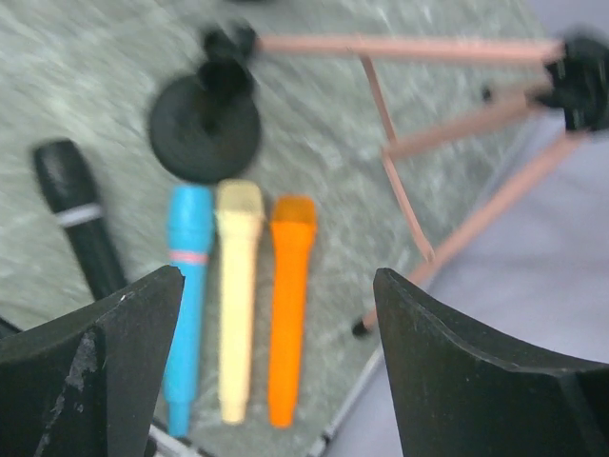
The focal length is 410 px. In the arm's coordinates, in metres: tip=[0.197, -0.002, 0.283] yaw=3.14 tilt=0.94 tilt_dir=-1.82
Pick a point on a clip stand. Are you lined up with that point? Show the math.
Clip stand: pixel (204, 128)
Going straight down, the gripper lands at: (202, 255)
Error right in the image: about 0.003 m
Error up in the image: about 0.124 m
Image right, in the arm's axes = (cos(yaw), sin(yaw)) = (cos(3.14), sin(3.14)) = (-1.000, 0.002)
Image up, in the arm's axes = (-sin(yaw), cos(yaw)) = (-0.002, -1.000)
Move = error right * image right + error up * image up = 0.003 * (-1.000, 0.002) + 0.124 * (-0.002, -1.000) = (-0.003, -0.124) m
Target = tip + move = (0.197, -0.002) + (-0.003, -0.124) = (0.194, -0.126) m
Length of the move = sqrt((-0.003)^2 + (-0.124)^2) = 0.124 m
Lined up (within 0.02 m)? 0.124 >= 0.02, so no
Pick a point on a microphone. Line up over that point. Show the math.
Microphone: pixel (66, 181)
Going straight down, the gripper lands at: (202, 255)
Error right in the image: about -0.114 m
Error up in the image: about 0.064 m
Image right, in the arm's axes = (cos(yaw), sin(yaw)) = (cos(3.14), sin(3.14)) = (-1.000, 0.002)
Image up, in the arm's axes = (-sin(yaw), cos(yaw)) = (-0.002, -1.000)
Move = error right * image right + error up * image up = -0.114 * (-1.000, 0.002) + 0.064 * (-0.002, -1.000) = (0.114, -0.064) m
Target = tip + move = (0.197, -0.002) + (0.114, -0.064) = (0.311, -0.066) m
Length of the move = sqrt(0.114^2 + (-0.064)^2) = 0.131 m
Lined up to begin with (within 0.02 m)? 0.131 >= 0.02, so no
